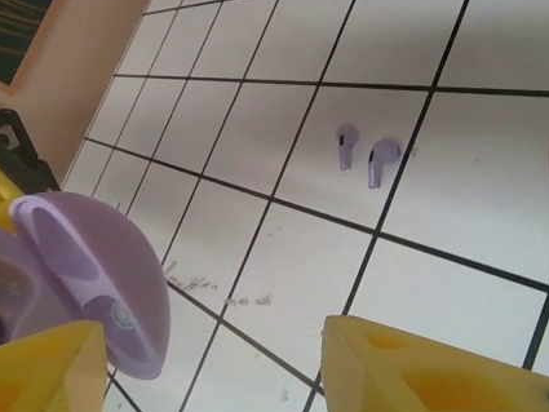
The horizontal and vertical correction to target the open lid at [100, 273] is 23 millimetres left and 4 millimetres up.
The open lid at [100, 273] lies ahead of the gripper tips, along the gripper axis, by 15 millimetres.
